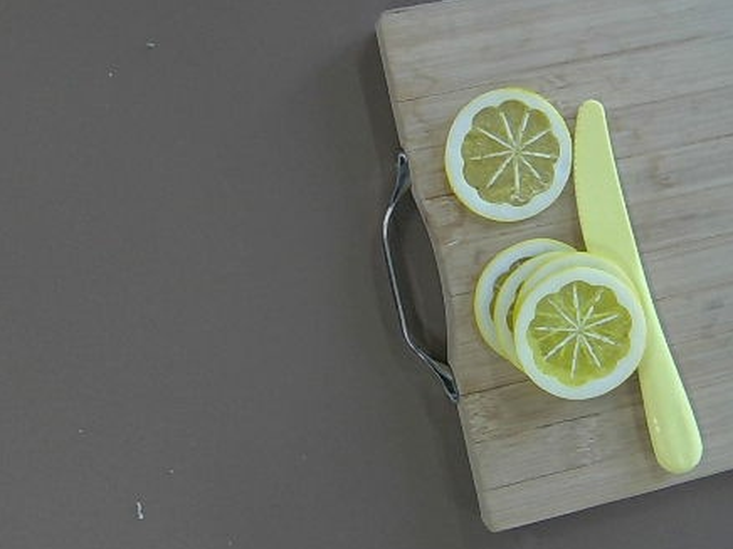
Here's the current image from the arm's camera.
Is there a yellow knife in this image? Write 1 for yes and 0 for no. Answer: 1
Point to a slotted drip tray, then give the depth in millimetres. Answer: Not found.
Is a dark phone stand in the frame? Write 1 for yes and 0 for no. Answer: 0
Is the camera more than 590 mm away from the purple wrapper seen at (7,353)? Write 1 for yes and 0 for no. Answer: No purple wrapper in this image.
